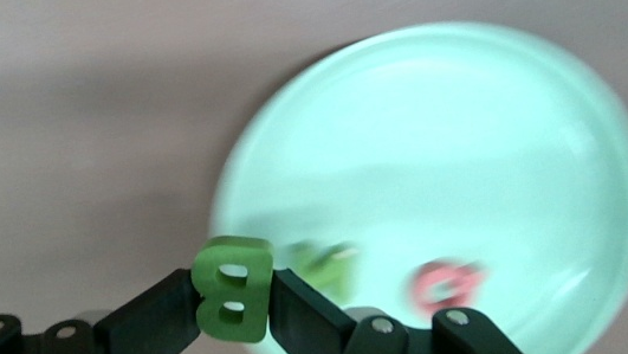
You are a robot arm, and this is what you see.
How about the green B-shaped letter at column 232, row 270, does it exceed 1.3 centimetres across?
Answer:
Yes.
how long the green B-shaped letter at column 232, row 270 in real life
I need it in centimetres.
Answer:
About 3.2 centimetres.
